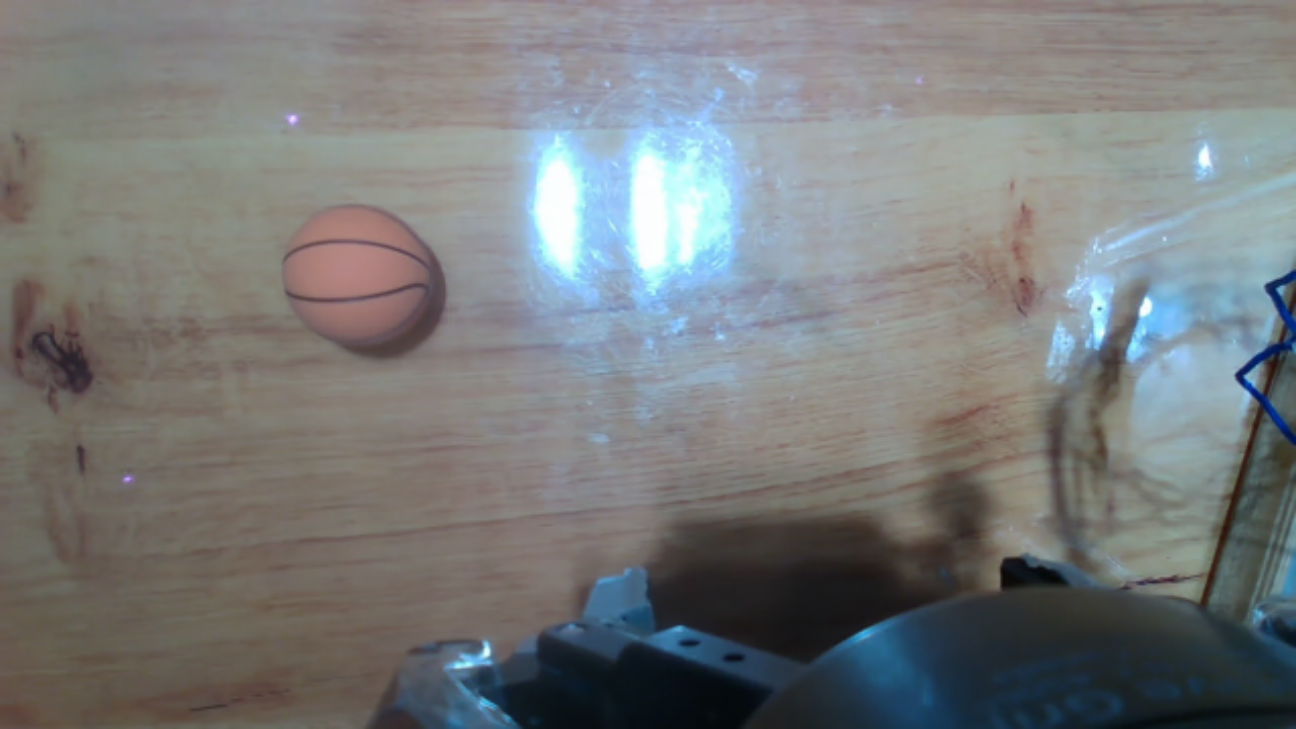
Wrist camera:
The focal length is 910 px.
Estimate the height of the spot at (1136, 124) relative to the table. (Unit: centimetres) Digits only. 0.0
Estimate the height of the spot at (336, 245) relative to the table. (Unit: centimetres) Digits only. 5.9
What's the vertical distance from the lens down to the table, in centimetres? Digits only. 42.7
